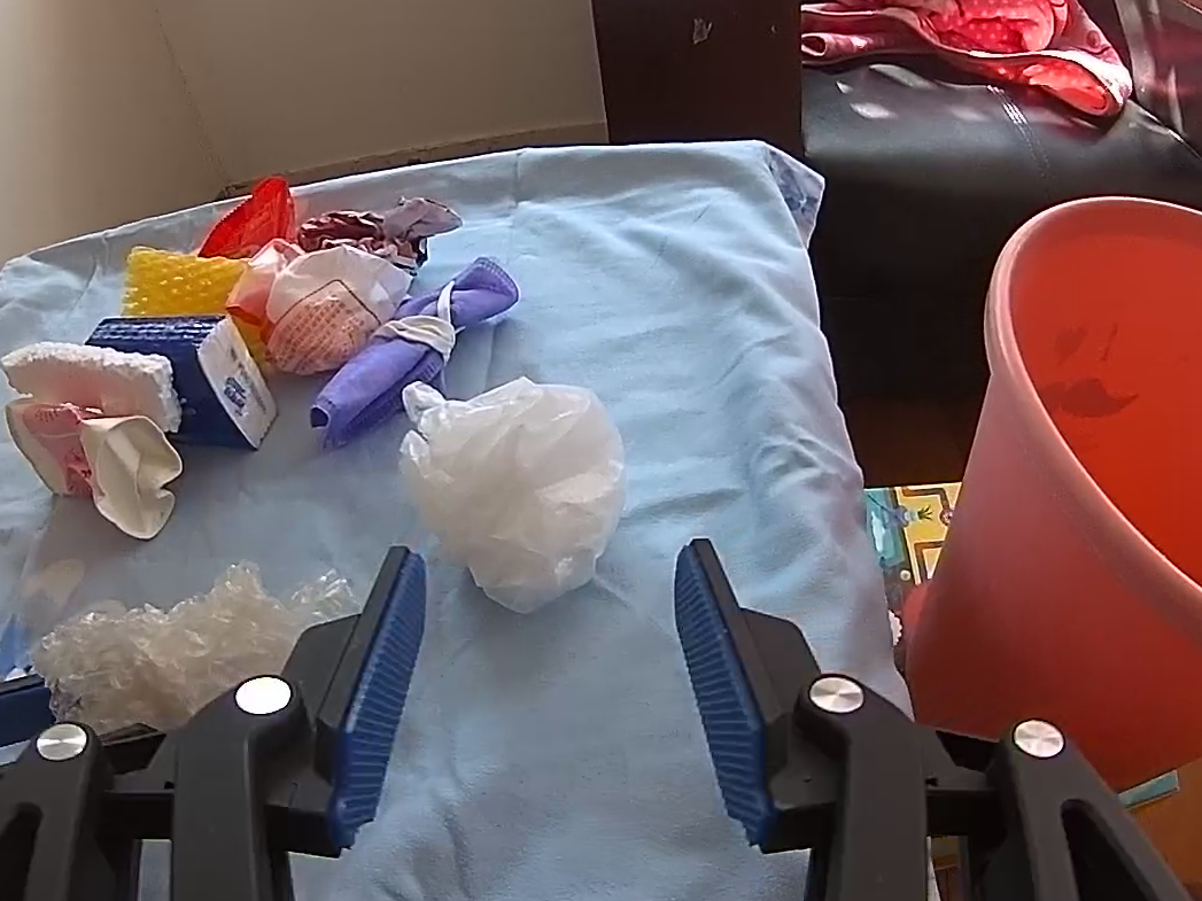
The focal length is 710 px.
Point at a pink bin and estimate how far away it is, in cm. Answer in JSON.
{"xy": [1084, 588], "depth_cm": 14.7}
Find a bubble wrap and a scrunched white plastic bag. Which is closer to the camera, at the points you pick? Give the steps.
Bubble wrap: at (115, 666), depth ≈ 15.0 cm
Scrunched white plastic bag: at (517, 470), depth ≈ 17.5 cm
Depths: 15.0 < 17.5
Answer: bubble wrap
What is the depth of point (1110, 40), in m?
0.681
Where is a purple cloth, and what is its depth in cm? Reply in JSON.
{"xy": [363, 391], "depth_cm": 24.1}
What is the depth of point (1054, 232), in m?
0.226
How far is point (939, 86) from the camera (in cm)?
66.6
